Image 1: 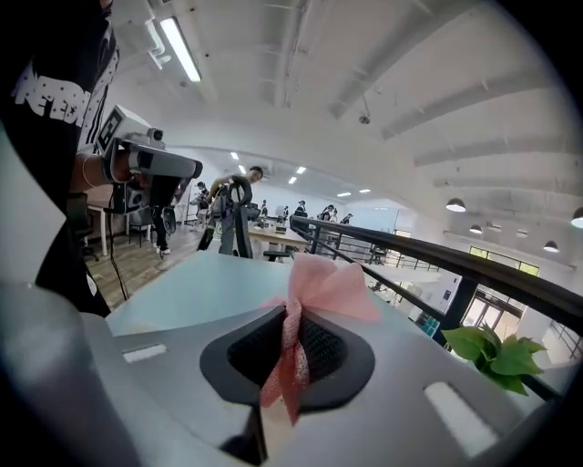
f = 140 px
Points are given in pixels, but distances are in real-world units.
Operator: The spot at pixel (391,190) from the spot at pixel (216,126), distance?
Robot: I'd say 17.5 feet.
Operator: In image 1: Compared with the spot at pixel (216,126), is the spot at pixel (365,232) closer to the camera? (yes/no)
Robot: Yes.
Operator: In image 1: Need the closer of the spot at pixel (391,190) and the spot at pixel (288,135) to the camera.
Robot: The spot at pixel (288,135), by the look of it.
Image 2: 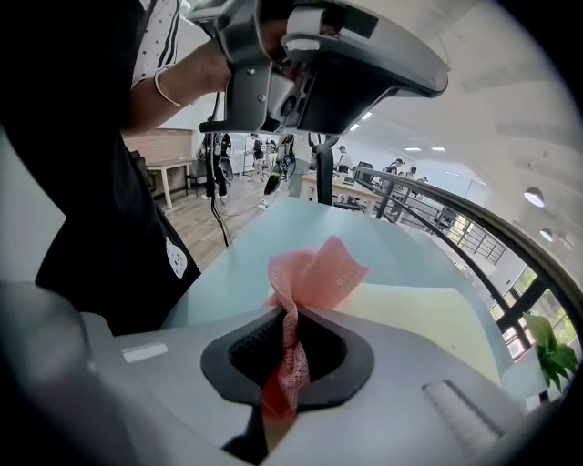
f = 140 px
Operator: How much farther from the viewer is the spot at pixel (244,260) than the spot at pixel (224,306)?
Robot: Looks like 0.3 feet.
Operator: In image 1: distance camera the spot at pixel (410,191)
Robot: Looks like 12.9 feet.
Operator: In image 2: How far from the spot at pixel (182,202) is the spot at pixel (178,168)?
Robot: Around 3.6 feet, point to point.
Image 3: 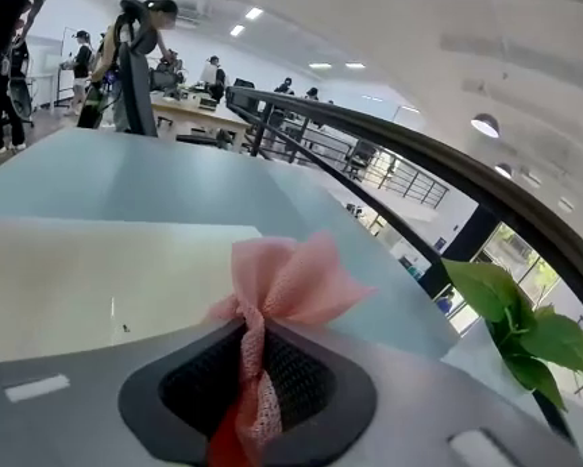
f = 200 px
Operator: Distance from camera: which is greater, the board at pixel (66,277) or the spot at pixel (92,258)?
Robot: It would be the spot at pixel (92,258).
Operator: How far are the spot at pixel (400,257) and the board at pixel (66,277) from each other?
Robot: ~32.7 feet
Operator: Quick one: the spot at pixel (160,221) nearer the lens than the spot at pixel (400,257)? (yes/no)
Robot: Yes.
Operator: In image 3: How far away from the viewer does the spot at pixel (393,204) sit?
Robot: It's about 19.2 feet away.
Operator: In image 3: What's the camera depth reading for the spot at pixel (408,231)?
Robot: Approximately 1.8 feet.
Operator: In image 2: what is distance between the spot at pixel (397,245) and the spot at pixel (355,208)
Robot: Estimated: 2.8 feet.
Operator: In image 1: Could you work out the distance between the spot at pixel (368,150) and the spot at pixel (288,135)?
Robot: The distance is about 7.7 feet.
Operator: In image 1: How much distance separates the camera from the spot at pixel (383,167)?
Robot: I'd estimate 11.5 feet.
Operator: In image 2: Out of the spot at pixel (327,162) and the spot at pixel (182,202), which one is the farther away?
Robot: The spot at pixel (182,202) is further.
